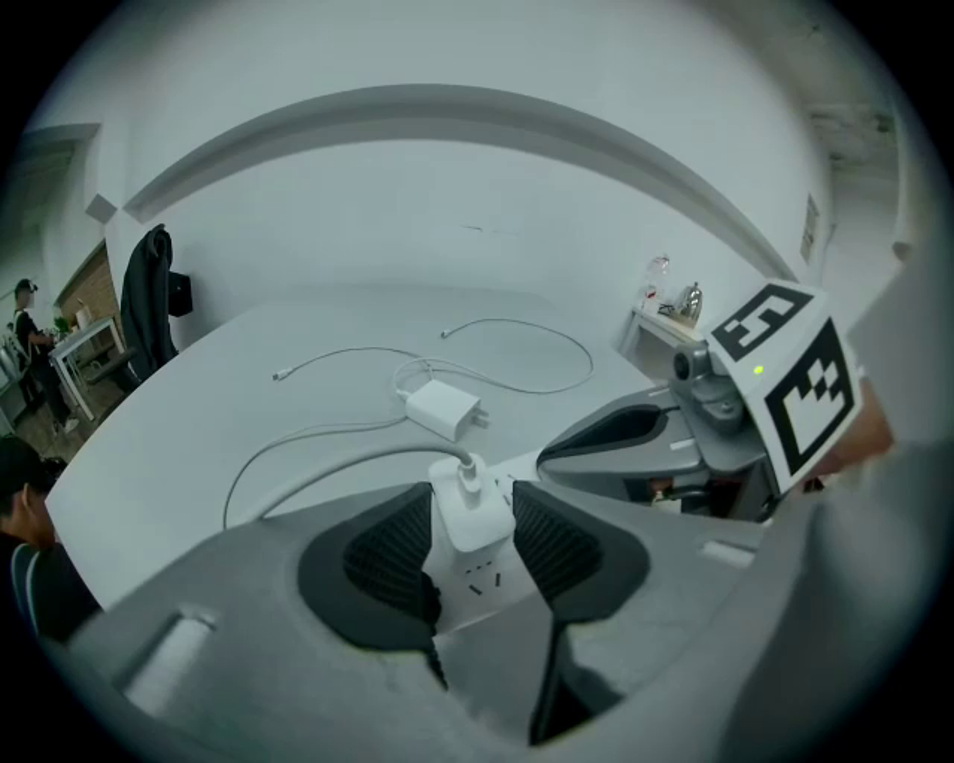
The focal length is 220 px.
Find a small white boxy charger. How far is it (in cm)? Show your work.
Position in the image: (438, 406)
Edges: (434, 431), (455, 390)
Apparent span = sqrt((455 - 434)**2 + (431 - 390)**2) = 46 px
Actual span ~ 5.0 cm
Depth = focal length * actual span / apparent span = 220 * 5.0 / 46 = 23.9 cm
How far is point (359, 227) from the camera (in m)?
0.77
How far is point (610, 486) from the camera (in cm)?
11.3
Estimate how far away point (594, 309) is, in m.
1.02
